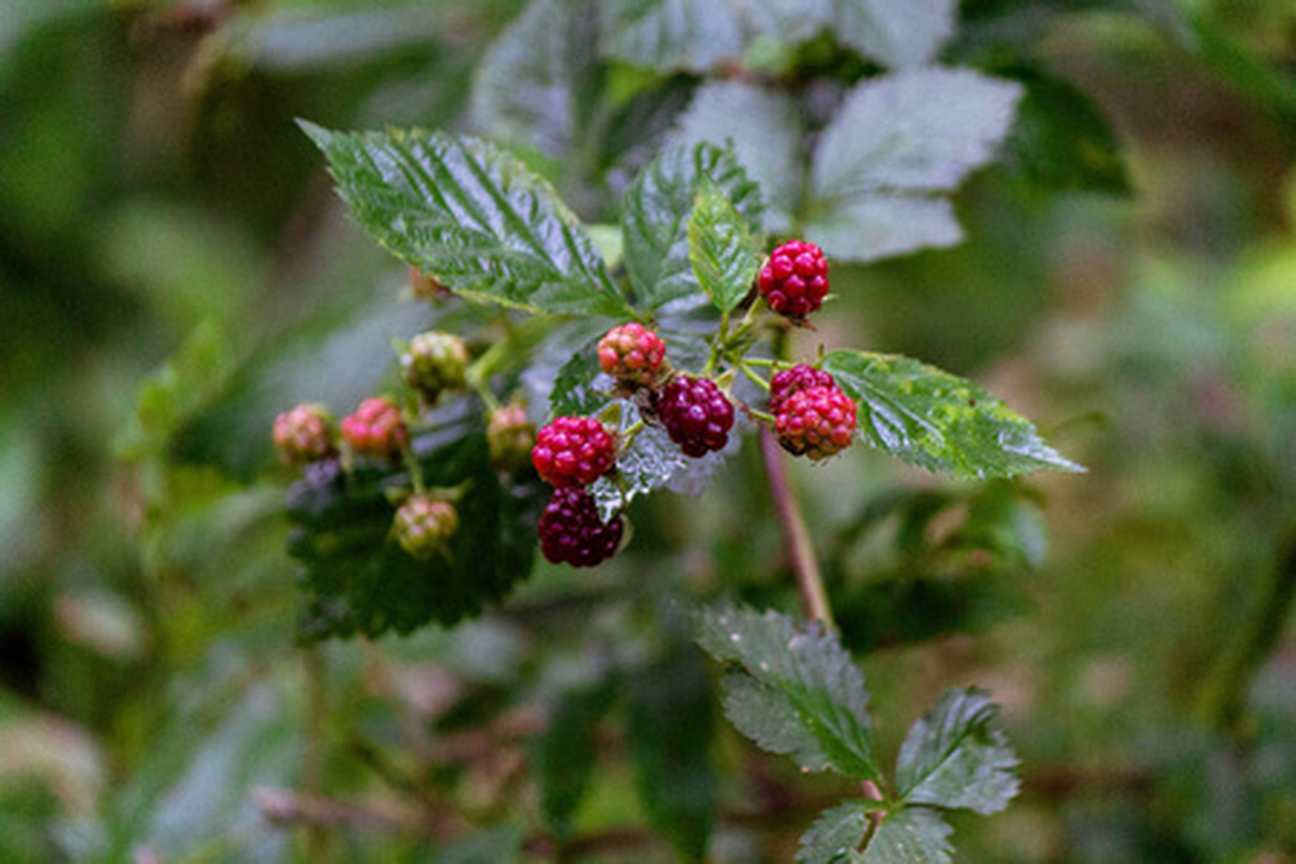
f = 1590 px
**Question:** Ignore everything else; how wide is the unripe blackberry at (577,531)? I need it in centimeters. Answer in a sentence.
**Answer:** The unripe blackberry at (577,531) has a width of 1.3 cm.

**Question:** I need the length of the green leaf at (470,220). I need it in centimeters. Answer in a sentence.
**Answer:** The longest side of the green leaf at (470,220) is approximately 6.0 cm.

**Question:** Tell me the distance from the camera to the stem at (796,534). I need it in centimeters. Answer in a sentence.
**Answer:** Relative to the camera, the stem at (796,534) sits at a depth of 30.5 cm.

